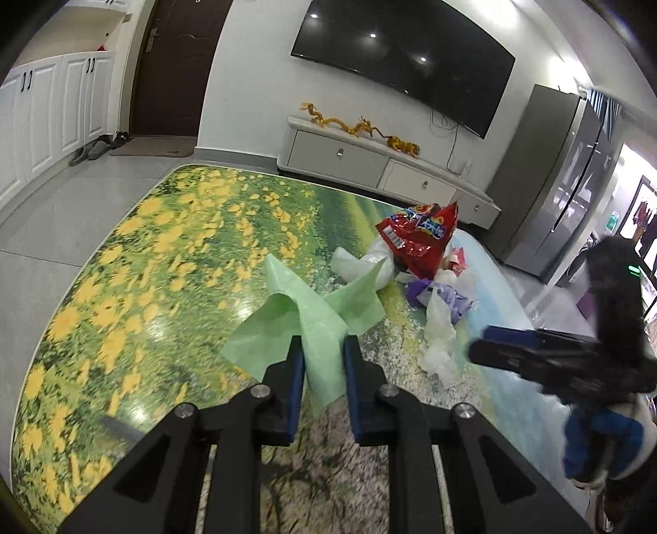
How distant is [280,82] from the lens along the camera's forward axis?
4.023 ft

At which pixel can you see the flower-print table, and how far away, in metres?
[144, 267], 0.178 metres

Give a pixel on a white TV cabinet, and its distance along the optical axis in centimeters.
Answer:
[370,160], 140.6 centimeters

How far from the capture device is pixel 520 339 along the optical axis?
0.171 metres

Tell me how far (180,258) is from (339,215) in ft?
0.708

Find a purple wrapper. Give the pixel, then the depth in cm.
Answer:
[444,298], 22.0 cm

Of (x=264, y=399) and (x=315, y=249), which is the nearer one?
(x=264, y=399)

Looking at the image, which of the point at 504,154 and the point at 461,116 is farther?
the point at 504,154

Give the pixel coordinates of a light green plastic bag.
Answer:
(296, 321)

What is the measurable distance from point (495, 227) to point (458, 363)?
7.177 feet

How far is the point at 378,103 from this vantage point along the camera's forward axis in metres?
1.382

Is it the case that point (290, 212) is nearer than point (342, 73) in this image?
Yes

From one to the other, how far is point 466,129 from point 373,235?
1948 mm

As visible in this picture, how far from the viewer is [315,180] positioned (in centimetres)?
156.2

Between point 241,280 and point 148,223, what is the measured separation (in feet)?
0.440

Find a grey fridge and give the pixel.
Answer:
(563, 185)

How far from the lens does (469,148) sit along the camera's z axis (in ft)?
5.381

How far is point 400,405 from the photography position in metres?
0.069

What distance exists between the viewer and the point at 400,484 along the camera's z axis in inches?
1.59

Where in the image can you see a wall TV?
[407,58]

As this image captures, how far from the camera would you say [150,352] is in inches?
5.20

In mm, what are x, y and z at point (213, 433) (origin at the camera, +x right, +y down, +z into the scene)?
(-34, 48, 61)

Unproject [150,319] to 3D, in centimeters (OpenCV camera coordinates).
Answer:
(-12.5, 3.1, 14.8)
